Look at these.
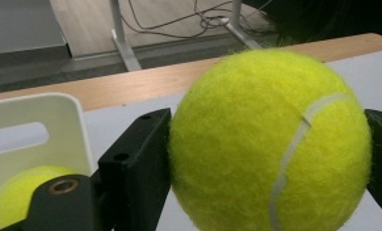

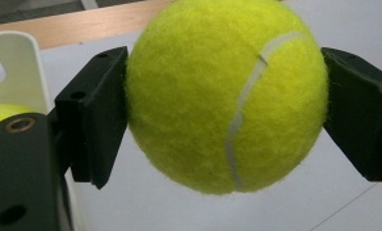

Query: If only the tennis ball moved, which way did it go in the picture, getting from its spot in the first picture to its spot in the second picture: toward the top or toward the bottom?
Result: toward the top
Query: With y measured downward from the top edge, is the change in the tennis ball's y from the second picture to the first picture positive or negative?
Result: positive
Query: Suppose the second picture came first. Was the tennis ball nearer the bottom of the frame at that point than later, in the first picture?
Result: no
